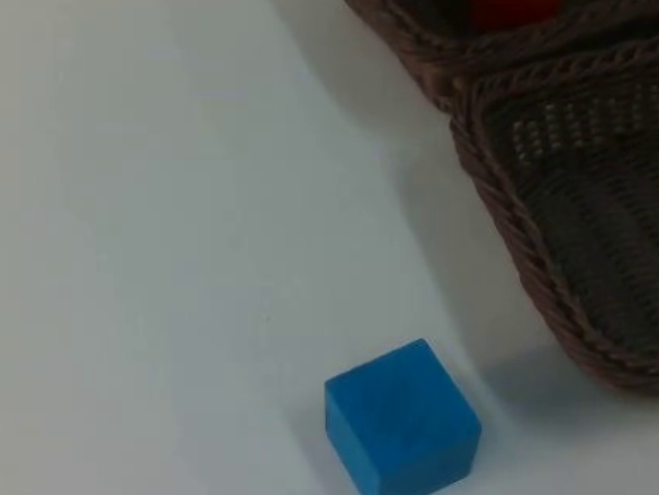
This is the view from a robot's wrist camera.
**Question:** I need to know which is nearer the camera, the spot at pixel (511,301) or the spot at pixel (561,285).
**Answer:** spot at pixel (561,285)

**Question:** What is the depth value of the spot at pixel (517,49) in millimetres? Just the number.
**Answer:** 508

**Question:** From the camera's point of view, is the spot at pixel (367,83) more than 300 mm away? (Y/N)
**Answer:** Y

